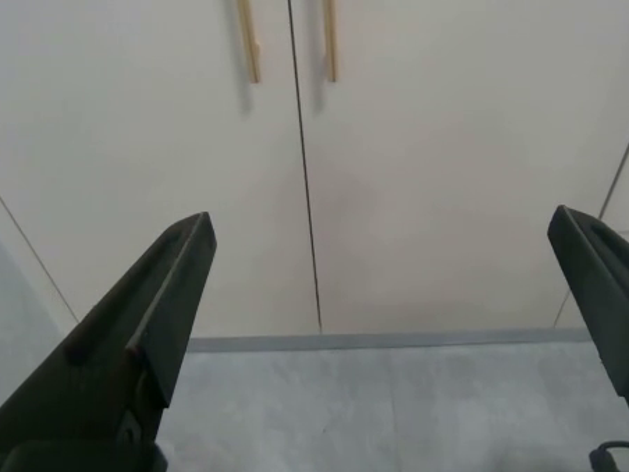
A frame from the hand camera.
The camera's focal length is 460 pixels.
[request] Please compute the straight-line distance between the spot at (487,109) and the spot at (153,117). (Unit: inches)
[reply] Roughly 15 in
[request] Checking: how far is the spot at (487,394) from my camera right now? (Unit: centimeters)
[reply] Roughly 77 cm
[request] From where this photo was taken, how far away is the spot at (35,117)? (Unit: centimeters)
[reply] Roughly 53 cm
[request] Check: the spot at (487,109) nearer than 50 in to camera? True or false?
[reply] True
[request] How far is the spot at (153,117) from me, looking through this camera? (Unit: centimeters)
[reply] Roughly 52 cm
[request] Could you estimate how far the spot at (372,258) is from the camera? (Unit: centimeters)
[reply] Roughly 65 cm
